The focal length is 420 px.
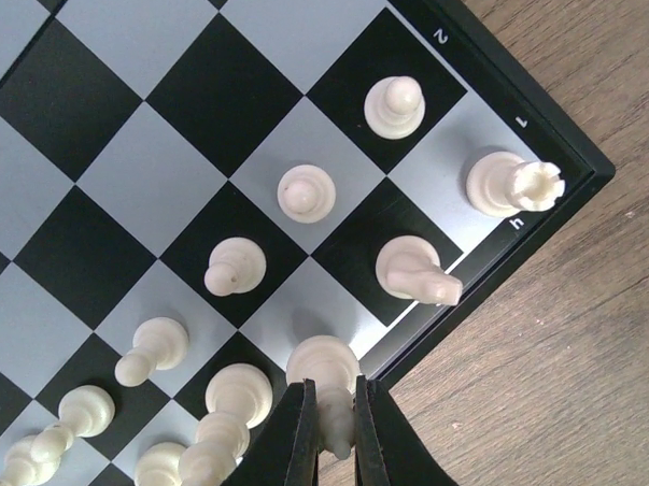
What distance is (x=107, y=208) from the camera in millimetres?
123

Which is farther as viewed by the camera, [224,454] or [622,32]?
[622,32]

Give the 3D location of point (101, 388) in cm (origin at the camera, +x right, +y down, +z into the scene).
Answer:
(-7.0, 4.6, 13.2)

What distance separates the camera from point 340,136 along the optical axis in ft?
0.385

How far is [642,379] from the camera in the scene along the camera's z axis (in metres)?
0.141

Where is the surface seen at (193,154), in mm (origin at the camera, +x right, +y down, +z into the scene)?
(-37, -25, 120)

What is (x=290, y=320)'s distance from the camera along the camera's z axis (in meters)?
0.126

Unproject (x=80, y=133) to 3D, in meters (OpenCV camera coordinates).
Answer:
(-0.069, -0.031, 0.121)

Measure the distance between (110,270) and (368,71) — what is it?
0.094 metres

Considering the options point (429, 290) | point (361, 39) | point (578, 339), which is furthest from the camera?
point (578, 339)

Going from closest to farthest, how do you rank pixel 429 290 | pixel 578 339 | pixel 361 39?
pixel 429 290
pixel 361 39
pixel 578 339

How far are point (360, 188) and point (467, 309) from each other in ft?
0.157

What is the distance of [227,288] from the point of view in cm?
10.2

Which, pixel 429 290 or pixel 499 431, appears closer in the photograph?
pixel 429 290

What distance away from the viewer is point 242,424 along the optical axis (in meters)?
0.107

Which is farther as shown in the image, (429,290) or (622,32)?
(622,32)

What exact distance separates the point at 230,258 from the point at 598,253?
11.7 cm

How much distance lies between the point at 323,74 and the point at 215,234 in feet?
0.177

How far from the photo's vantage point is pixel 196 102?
0.118 m

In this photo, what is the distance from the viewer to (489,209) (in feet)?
0.371

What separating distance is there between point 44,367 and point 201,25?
11.3 centimetres

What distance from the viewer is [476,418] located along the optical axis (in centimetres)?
14.6

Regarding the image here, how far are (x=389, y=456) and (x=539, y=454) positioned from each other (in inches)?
4.72
